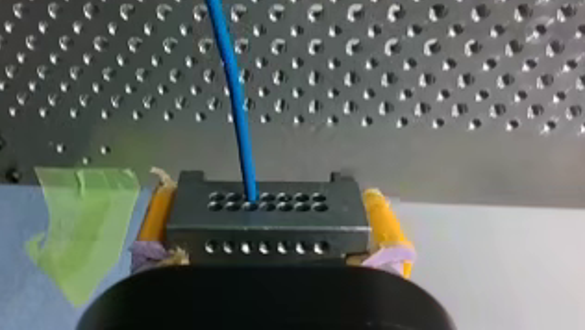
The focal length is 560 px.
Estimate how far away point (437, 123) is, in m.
0.326
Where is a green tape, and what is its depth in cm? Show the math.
Position in the image: (87, 195)
Opposite edges: (72, 302), (89, 170)
Size in the image = √((89 − 72)² + (302 − 170)²) = 133 px
Actual size ≈ 8.7 cm
Distance = focal length × actual size ÷ size in the image = 560 × 8.7 ÷ 133 = 36.6 cm
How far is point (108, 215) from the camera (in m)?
0.394
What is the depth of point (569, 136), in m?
0.319
